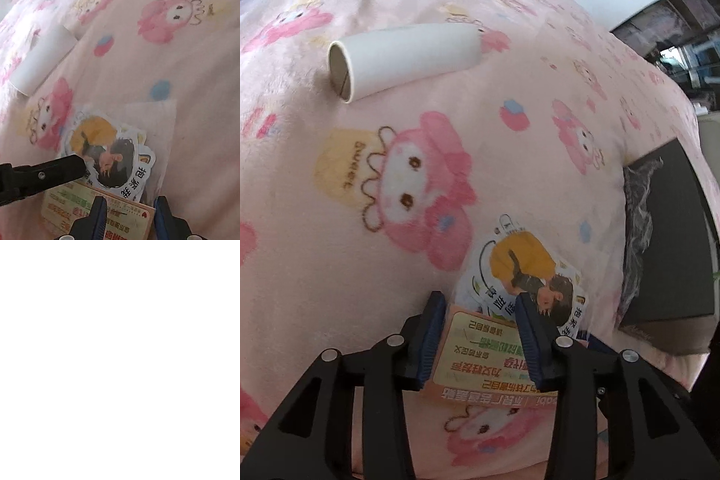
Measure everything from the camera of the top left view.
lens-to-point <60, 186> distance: 160 millimeters
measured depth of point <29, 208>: 171 millimeters
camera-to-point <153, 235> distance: 106 millimeters
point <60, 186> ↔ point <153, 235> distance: 91 millimeters
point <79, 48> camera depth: 243 millimeters
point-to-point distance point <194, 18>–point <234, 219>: 176 millimeters
